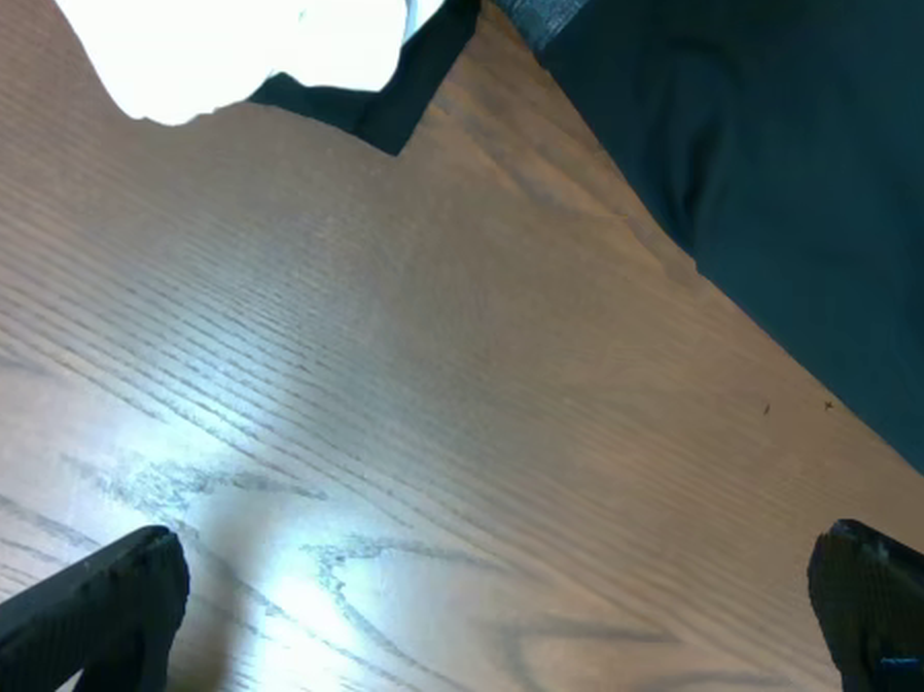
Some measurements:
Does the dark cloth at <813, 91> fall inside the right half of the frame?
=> yes
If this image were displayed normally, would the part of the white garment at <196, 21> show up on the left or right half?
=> left
